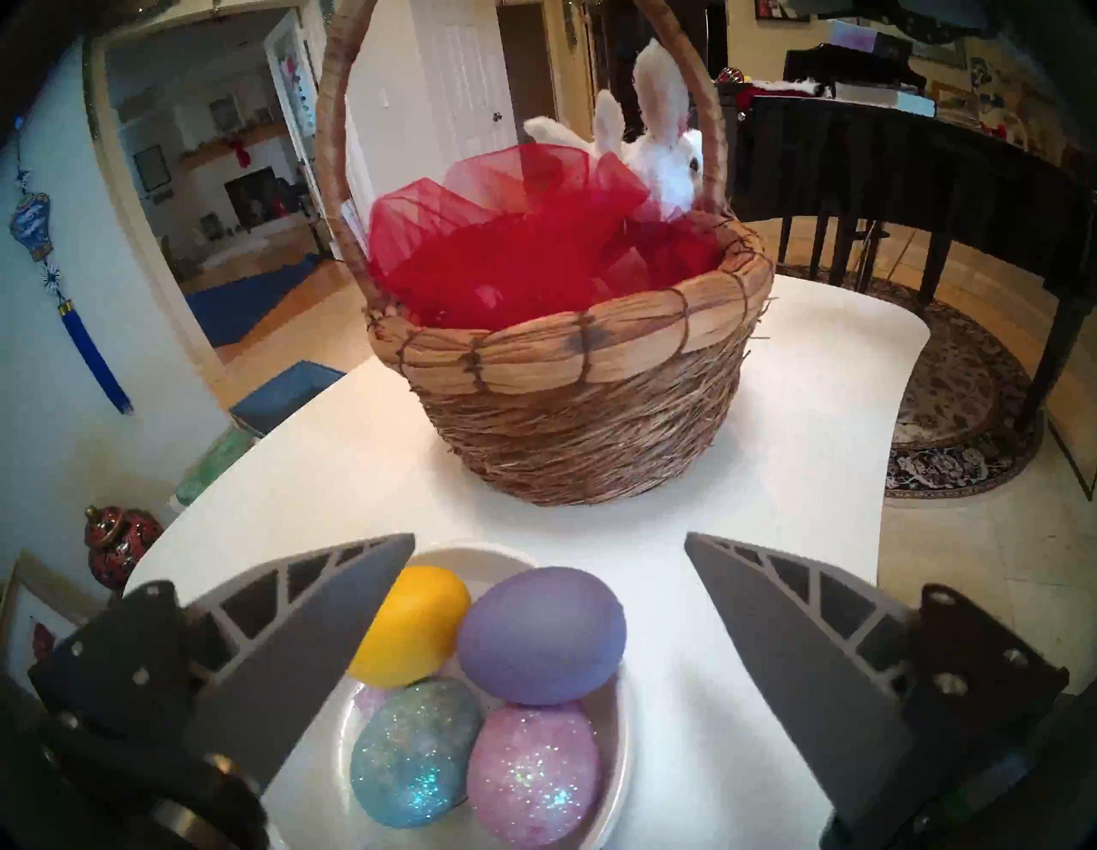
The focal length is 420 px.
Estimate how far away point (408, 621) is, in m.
0.14
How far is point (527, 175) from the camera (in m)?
0.22
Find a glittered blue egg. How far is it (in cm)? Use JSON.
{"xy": [415, 749], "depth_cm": 11.8}
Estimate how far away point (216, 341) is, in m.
2.63
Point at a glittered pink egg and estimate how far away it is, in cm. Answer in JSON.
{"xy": [530, 771], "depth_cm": 10.4}
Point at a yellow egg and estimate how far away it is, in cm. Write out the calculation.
Position in the image: (415, 624)
Edges: (386, 688), (448, 570)
Size in pixels = sqrt((448 - 386)^2 + (688 - 570)^2) = 133 px
True size ≈ 4.7 cm
Distance = focal length * true size / size in pixels = 420 * 4.7 / 133 = 14.8 cm
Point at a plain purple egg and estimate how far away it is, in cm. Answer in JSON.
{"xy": [544, 634], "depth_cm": 11.4}
